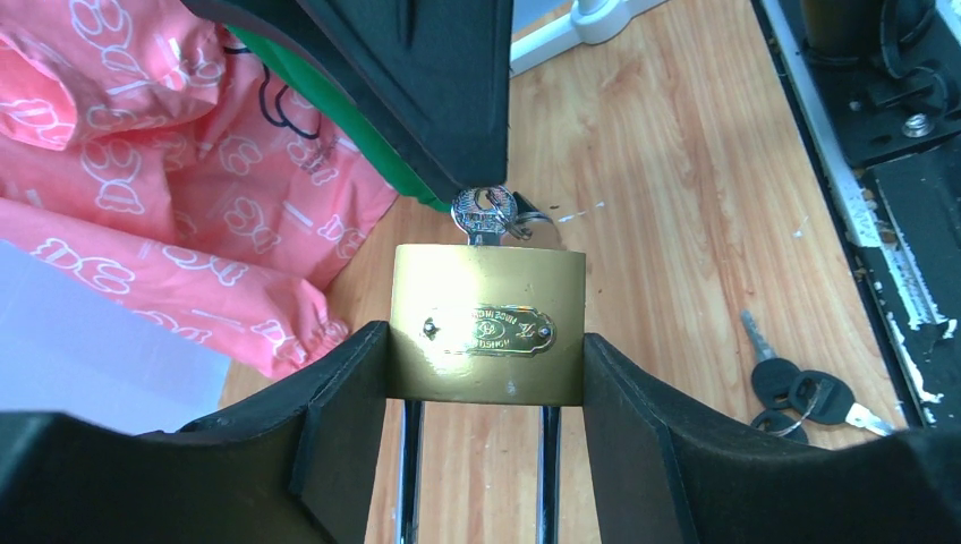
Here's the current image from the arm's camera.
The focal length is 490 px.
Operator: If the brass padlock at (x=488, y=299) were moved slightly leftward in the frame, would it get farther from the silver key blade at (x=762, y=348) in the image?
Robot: Yes
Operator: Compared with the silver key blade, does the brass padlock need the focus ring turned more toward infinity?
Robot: No
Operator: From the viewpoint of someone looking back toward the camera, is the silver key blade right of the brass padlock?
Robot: No
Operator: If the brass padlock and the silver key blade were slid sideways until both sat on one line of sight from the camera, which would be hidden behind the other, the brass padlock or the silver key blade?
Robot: The silver key blade
